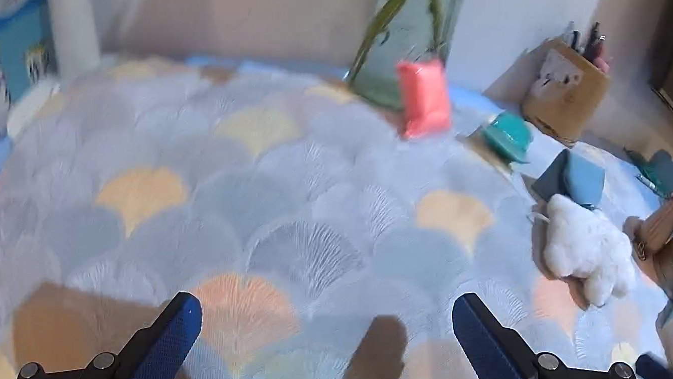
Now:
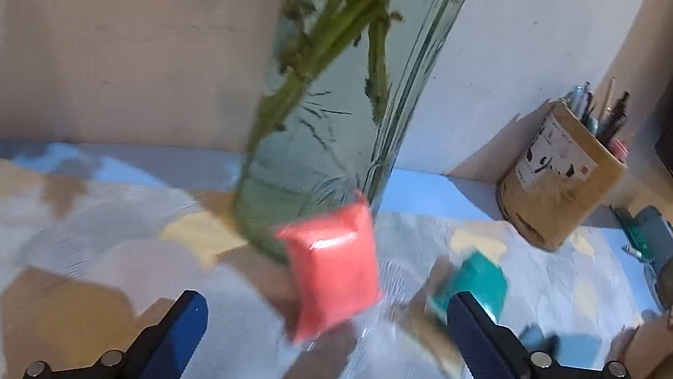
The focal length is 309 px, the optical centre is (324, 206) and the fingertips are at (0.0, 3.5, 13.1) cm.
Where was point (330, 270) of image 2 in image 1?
[426, 89]
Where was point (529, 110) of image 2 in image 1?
[534, 46]
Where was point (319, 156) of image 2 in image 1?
[403, 54]
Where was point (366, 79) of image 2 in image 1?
[430, 4]
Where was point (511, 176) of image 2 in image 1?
[528, 95]
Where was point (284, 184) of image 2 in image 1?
[383, 77]
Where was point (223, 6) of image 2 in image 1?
out of view
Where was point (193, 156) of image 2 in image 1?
[311, 63]
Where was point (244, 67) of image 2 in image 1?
[352, 3]
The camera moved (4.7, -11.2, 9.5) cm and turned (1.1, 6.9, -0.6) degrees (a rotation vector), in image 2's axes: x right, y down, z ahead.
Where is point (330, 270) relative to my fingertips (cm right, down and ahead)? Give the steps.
Match in image 1: (426, 89)
Lens distortion: too large to triangulate
Depth by eye: about 12.4 cm
Right of the camera = (x - centre x) * depth / focal length = (330 - 324) * 12.4 / 309 = 0.2 cm
Down from the camera = (y - centre y) * depth / focal length = (270 - 206) * 12.4 / 309 = 2.6 cm
From the fingertips = (right, down, depth) - fingertips = (0.2, 2.6, 12.4) - (0.0, 3.5, 13.1) = (0.2, -0.9, -0.7) cm
Between the fingers? yes
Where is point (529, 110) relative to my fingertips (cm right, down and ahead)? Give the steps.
Match in image 1: (534, 46)
Lens distortion: too large to triangulate
Depth by eye: about 23.5 cm
Right of the camera: about 19.3 cm
Down from the camera: about -9.0 cm
From the fingertips = (right, down, depth) - fingertips = (19.3, -9.0, 23.5) - (0.0, 3.5, 13.1) = (19.3, -12.5, 10.4) cm
Between the fingers? no
